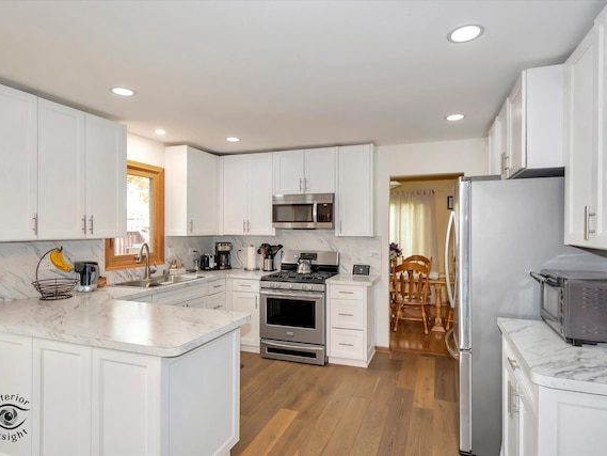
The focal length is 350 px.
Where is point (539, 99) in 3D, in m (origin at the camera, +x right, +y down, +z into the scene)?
(1.30, -0.71, 1.90)

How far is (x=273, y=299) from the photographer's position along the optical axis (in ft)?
12.9

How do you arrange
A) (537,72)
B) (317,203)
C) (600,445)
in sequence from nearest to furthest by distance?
(600,445), (537,72), (317,203)

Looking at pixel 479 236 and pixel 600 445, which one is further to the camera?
pixel 479 236

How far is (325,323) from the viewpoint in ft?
12.3

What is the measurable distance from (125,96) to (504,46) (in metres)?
2.44

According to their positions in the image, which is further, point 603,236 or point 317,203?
point 317,203

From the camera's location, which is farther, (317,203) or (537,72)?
(317,203)

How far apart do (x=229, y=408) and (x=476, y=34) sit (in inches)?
95.3

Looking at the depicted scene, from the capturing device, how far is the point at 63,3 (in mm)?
1500

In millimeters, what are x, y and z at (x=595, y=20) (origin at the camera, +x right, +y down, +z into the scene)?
(1240, -877, 1459)

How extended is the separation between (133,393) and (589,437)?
73.8 inches

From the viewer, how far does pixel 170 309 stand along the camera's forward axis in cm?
229

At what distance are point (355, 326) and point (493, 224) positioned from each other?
6.52ft

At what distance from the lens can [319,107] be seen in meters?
2.73

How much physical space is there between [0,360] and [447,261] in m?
2.82

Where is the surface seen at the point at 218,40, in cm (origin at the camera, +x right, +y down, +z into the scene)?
(-43, -95, 177)

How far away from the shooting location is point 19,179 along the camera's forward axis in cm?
232

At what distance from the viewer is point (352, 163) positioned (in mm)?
3908

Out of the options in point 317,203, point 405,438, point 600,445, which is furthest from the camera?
point 317,203

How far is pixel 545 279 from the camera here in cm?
177

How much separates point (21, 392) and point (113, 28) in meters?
1.98

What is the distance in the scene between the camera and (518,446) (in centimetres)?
155
